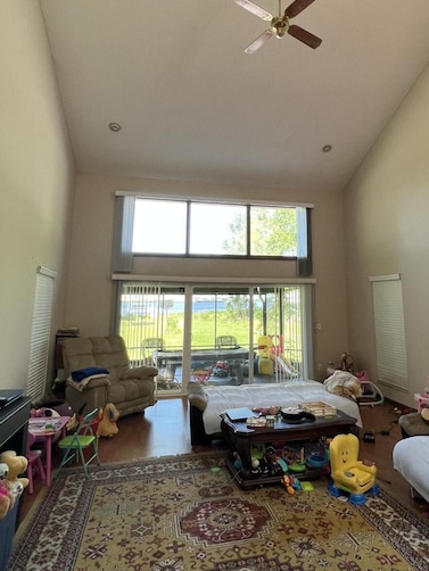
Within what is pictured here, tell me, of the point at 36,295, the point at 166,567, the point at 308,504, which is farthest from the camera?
the point at 36,295

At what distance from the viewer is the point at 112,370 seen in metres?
5.70

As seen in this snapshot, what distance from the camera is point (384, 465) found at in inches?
147

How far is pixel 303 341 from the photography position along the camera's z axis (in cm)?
707

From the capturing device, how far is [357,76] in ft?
15.5

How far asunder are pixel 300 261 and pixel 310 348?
5.19 ft

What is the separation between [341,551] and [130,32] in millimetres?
5065

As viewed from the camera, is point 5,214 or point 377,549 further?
point 5,214

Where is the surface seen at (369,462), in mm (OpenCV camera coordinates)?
(1499, 1646, 3795)

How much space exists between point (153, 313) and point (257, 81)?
12.9ft

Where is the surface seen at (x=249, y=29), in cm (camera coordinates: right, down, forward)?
(41, -298, 405)

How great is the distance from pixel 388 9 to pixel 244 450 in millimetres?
4925

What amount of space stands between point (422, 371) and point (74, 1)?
6106 millimetres

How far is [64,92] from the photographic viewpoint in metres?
4.88

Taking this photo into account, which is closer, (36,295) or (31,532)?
(31,532)

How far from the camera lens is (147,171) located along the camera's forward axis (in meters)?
6.41

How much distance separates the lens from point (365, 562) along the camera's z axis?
97.2 inches

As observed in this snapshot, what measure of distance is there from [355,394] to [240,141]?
4070 millimetres

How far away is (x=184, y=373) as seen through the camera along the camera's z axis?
21.8 ft

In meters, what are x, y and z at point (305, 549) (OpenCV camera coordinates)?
(0.59, 1.63, 2.62)

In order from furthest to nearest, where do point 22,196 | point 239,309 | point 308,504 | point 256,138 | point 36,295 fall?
point 239,309
point 256,138
point 36,295
point 22,196
point 308,504

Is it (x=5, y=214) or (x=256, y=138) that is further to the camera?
(x=256, y=138)

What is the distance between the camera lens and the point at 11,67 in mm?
3170
